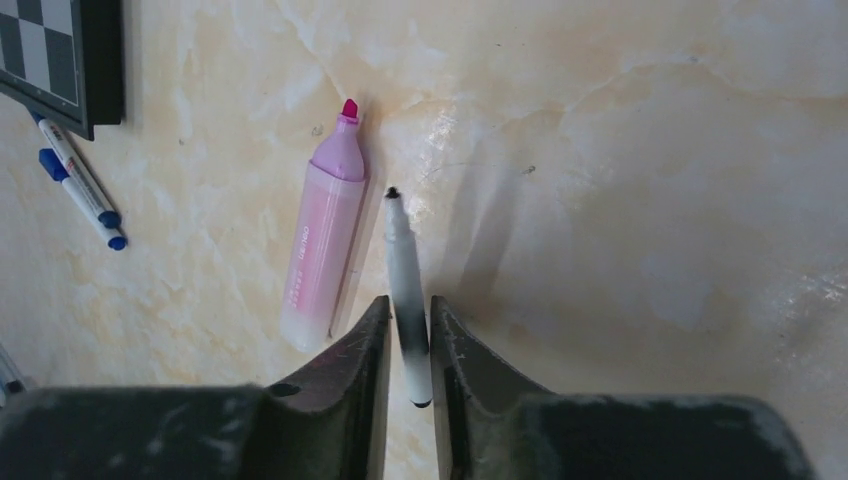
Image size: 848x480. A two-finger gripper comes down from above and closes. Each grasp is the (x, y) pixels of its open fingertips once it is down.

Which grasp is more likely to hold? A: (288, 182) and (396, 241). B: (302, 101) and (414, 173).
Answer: A

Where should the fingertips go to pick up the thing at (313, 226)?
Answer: [[296, 210], [374, 260]]

